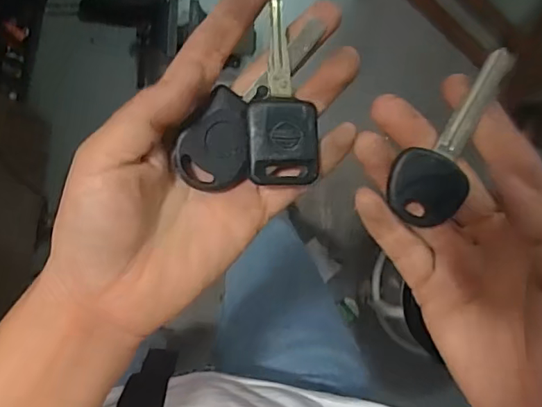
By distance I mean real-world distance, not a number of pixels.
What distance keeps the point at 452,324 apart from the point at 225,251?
98 millimetres

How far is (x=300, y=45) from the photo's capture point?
209 millimetres

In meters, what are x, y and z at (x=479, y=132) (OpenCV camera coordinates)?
(0.084, -0.029, 0.216)

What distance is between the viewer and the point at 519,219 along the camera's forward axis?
7.57 inches

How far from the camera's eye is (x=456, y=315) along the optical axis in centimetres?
22.0

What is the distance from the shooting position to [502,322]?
0.696 feet

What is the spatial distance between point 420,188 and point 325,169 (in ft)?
0.126

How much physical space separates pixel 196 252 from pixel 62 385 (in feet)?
0.243

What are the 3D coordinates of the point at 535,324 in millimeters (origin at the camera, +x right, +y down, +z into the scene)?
(95, 43, 196)

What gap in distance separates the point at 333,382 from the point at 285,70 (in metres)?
0.348

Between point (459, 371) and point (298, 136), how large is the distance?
0.115 meters

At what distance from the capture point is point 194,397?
0.376 m

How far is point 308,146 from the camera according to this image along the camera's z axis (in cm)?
20.8

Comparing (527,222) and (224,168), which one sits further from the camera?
(224,168)

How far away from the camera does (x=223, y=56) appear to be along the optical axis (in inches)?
8.37

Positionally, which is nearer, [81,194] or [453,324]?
[81,194]

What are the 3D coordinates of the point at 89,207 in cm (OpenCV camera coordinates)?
(-6.7, 0.1, 19.1)

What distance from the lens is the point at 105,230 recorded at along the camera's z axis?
0.634ft

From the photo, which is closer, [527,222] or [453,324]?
[527,222]

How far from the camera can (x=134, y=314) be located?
0.688 ft

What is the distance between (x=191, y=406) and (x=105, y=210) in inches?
8.68
